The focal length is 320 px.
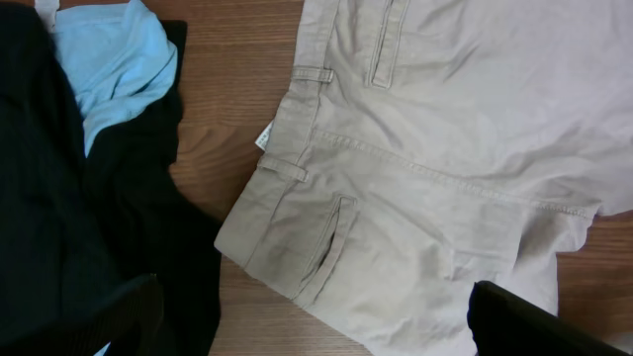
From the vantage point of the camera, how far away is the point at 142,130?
1.070 ft

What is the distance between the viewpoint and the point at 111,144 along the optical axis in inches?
12.45

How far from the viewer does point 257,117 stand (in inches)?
13.96

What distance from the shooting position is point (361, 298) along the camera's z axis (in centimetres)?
32.9

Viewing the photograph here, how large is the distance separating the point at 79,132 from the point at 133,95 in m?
0.062

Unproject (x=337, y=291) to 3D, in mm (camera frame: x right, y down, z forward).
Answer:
(20, 114, 327)

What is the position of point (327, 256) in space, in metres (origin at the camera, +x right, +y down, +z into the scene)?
(0.010, 0.078, 0.326)

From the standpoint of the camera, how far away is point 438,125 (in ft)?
1.139

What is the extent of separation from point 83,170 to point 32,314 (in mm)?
165

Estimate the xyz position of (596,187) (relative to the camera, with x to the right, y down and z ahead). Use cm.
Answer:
(30.5, 0.9, 34.8)

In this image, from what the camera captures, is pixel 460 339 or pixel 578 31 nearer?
pixel 460 339

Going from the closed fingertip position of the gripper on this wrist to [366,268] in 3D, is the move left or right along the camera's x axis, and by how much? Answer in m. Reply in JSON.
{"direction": "right", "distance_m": 0.050}

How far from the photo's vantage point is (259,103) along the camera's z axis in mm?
353

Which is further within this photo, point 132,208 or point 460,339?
point 132,208

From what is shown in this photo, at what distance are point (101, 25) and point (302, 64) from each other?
21.0 cm

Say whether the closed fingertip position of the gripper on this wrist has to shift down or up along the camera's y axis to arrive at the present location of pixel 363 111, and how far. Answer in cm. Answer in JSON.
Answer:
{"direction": "up", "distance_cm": 10.9}

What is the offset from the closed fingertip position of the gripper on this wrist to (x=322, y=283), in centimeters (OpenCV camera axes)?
(0.6, 7.2, 23.0)

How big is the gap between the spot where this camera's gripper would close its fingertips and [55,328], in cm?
6.0

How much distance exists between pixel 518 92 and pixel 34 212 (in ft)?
1.677

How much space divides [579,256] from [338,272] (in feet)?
0.945

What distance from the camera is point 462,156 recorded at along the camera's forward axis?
0.339 meters

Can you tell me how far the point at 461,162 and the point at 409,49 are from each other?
0.442 ft

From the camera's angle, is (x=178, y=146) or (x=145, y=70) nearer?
(x=145, y=70)

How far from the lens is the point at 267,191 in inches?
13.21

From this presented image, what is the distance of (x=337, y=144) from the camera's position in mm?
355
